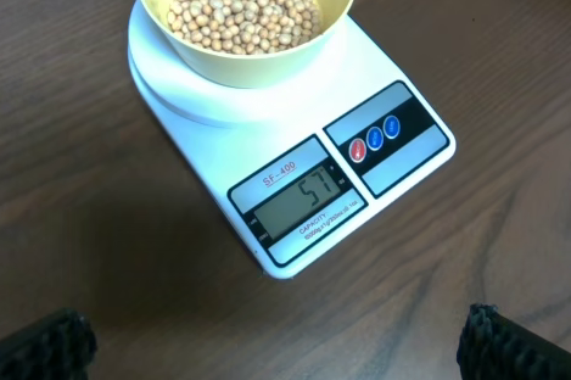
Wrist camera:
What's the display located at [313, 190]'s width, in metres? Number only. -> 0.020
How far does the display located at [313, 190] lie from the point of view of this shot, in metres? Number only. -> 0.239
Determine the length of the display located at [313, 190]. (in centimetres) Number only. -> 5.1
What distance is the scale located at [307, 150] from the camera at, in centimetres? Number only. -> 24.5
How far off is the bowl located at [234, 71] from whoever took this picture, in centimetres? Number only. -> 20.6
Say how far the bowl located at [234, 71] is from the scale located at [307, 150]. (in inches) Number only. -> 2.7
